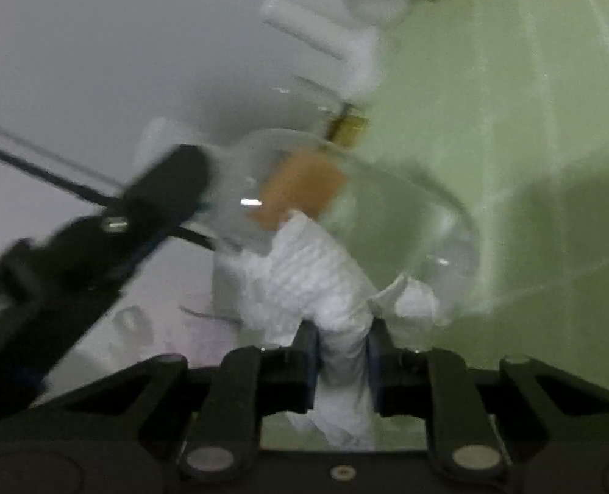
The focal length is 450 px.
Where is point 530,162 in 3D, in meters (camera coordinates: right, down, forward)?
(0.089, -0.033, 0.162)

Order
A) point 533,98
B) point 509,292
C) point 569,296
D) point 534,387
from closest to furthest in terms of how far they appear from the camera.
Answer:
point 534,387
point 569,296
point 509,292
point 533,98

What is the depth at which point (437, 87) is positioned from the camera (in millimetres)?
263

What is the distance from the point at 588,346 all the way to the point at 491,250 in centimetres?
6.5

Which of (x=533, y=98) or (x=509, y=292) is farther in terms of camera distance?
(x=533, y=98)

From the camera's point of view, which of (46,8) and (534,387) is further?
(46,8)

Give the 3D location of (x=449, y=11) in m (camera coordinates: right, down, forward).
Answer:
(0.102, -0.169, 0.283)

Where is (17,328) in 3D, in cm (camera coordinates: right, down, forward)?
(-6.8, 2.0, 9.1)

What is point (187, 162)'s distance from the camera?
0.140 meters

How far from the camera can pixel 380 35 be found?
1.189ft

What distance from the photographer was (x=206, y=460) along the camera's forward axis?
0.058 meters

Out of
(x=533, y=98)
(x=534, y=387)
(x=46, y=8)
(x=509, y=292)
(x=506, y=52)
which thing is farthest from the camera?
(x=46, y=8)

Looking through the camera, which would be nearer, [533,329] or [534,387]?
[534,387]

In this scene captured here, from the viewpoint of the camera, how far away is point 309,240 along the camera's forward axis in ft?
0.465

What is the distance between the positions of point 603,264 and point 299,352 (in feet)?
0.305

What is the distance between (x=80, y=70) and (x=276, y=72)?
11.43 inches

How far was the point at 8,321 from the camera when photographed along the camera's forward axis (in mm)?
90

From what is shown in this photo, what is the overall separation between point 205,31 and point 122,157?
350 millimetres

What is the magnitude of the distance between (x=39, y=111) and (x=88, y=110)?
0.398 ft

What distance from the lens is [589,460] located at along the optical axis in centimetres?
4.9

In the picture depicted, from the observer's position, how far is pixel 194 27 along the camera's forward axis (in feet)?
1.457

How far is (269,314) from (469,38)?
211mm

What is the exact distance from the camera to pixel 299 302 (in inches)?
5.32
